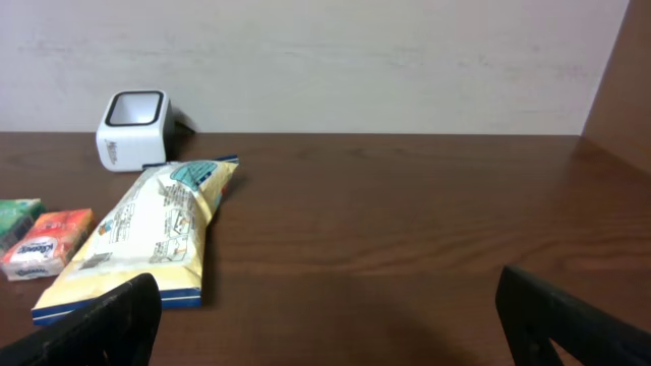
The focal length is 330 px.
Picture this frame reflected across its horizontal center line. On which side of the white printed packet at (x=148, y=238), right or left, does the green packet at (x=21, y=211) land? left
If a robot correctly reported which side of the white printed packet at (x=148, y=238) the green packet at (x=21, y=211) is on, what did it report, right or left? left
